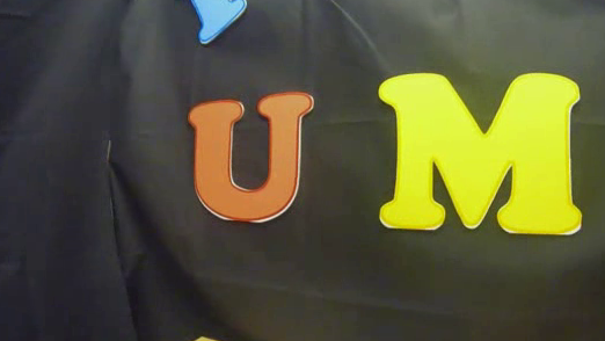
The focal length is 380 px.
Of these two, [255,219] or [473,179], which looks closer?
[473,179]

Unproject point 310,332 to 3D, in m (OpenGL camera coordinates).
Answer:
(0.015, -0.385, -0.712)

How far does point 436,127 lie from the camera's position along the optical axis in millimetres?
623

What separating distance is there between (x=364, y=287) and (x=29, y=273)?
83.4cm

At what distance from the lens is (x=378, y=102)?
2.222 feet

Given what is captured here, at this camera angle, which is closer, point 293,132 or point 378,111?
point 378,111

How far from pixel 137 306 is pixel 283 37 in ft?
2.935

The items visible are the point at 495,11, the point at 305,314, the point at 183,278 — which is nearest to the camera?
the point at 495,11

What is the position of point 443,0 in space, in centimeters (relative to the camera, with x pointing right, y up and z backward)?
(27.4, 39.3, -63.1)

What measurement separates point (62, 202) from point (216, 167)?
0.434 metres

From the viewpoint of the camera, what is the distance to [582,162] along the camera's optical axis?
500mm

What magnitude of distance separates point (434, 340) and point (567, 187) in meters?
0.402

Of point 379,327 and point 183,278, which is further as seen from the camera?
point 183,278

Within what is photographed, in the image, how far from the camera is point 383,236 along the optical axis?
659 mm

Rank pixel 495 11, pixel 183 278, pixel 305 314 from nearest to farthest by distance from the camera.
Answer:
pixel 495 11, pixel 305 314, pixel 183 278

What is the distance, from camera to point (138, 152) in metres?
0.903

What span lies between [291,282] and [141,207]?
0.463m

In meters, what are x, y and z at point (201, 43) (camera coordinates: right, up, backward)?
(-0.253, 0.369, -0.865)

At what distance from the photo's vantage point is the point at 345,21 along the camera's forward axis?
2.343 ft

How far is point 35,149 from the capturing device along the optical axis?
764 millimetres

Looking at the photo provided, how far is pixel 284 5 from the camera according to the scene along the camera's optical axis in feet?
2.543

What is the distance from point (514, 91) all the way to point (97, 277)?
3.548ft

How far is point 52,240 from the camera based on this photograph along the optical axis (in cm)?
77.5
